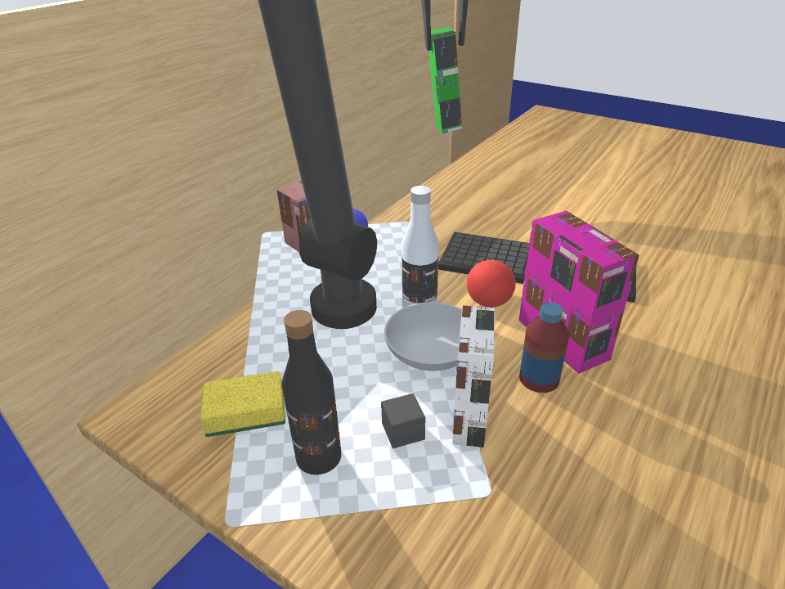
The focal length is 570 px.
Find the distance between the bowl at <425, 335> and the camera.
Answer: 37.1 in
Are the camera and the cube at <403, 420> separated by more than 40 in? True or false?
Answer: false
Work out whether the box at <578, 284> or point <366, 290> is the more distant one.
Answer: point <366, 290>
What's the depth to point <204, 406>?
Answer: 30.7 in
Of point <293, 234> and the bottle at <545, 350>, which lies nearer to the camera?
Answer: the bottle at <545, 350>
